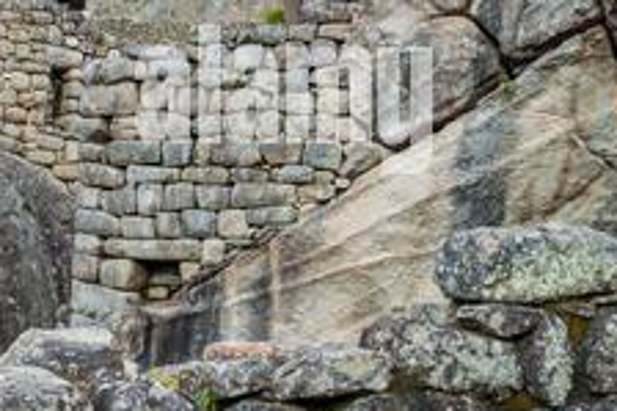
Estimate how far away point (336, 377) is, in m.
3.576
